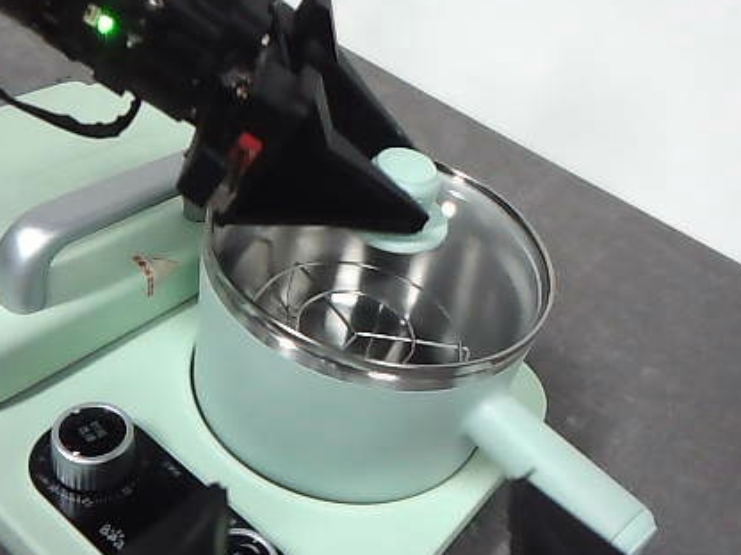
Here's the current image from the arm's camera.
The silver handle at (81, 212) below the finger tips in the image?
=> No
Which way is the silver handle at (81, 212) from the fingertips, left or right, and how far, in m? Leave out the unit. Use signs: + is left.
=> 0.127
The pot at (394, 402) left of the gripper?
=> No
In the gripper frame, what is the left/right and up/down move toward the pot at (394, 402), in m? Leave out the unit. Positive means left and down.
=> [-0.010, 0.076]
